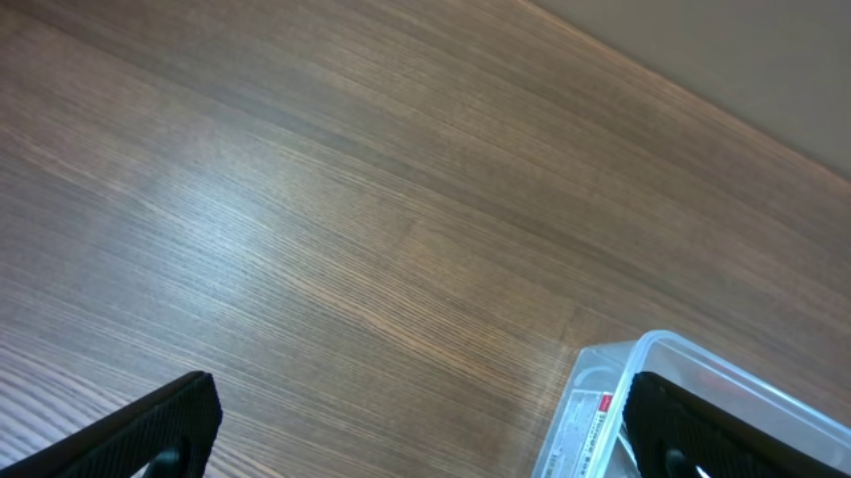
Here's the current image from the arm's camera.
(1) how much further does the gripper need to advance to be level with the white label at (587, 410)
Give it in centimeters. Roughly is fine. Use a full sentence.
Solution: The approach-axis offset between the TCP and the white label at (587, 410) is 15cm.
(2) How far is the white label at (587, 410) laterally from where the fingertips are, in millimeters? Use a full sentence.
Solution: The lateral move that lines the hand up with the white label at (587, 410) is 116mm right.
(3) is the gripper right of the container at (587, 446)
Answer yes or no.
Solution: No
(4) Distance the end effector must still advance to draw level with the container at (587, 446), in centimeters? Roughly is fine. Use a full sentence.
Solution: Along the tool axis, the container at (587, 446) sits beyond the tool tip by 12cm.
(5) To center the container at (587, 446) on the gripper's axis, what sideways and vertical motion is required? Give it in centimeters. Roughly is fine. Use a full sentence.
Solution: To center the container at (587, 446) on the tool axis, the gripper moves 11cm right and 17cm down.
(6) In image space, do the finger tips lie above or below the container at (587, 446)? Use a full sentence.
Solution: The finger tips appear above the container at (587, 446) in the picture.
